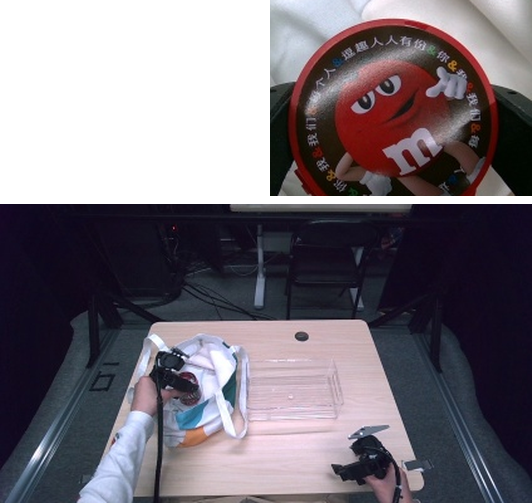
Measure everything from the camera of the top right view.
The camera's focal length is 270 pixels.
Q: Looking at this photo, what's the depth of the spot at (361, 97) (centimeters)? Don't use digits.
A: seven centimetres
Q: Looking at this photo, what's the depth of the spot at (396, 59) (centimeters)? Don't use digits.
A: eight centimetres
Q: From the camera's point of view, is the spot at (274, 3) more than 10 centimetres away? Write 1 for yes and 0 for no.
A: 1
